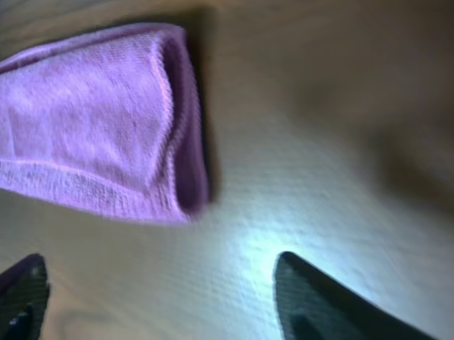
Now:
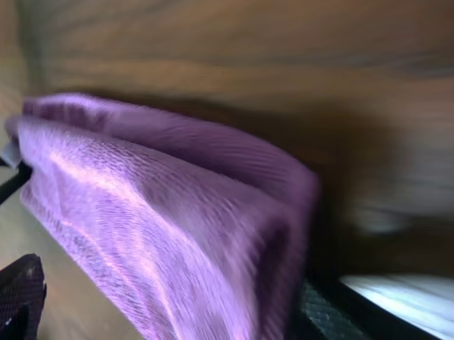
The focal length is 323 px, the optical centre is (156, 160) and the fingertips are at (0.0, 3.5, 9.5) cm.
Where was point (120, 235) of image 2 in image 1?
[70, 136]
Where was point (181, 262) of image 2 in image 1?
[124, 111]
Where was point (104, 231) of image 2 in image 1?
[56, 143]
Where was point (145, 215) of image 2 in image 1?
[93, 101]
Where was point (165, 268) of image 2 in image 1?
[112, 127]
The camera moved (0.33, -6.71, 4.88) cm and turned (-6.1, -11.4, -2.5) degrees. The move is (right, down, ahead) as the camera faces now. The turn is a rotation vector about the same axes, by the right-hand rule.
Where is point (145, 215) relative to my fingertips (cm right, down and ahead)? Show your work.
In image 1: (93, 101)
Lens distortion: small
With the camera's turn undone = (93, 101) rotated by (6.1, 11.4, 2.5) degrees = (161, 65)
Disparity in y = 65 − 215 = -150 px
Pixels from centre = 65 − 160 = -95 px
Depth = (focal length × move down − pixels from centre × move ahead) ÷ disparity = (323 × (-6.71) − (-95) × 4.88) ÷ (-150) = (-2167.33 − (-463.6)) ÷ (-150) = -1703.73 ÷ (-150) = 11.4 cm
Right of the camera = (x − centre x) × depth ÷ focal length = (145 − 156) × 11.4 ÷ 323 = -0.4 cm
Down from the camera = (y − centre y) × depth ÷ focal length = (215 − 160) × 11.4 ÷ 323 = 1.9 cm
Offset = (right, down, depth) − fingertips = (-0.4, 1.9, 11.4) − (0.0, 3.5, 9.5) = (-0.4, -1.6, 1.9) cm
Between the fingers? no
